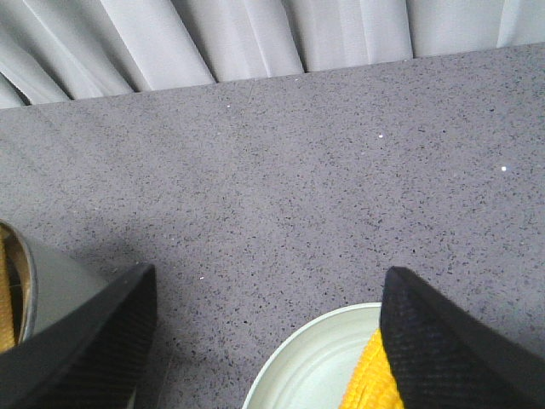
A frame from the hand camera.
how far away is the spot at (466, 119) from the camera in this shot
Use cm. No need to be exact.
42

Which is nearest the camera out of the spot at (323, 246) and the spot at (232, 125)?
spot at (323, 246)

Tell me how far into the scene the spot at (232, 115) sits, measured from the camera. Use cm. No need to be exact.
53

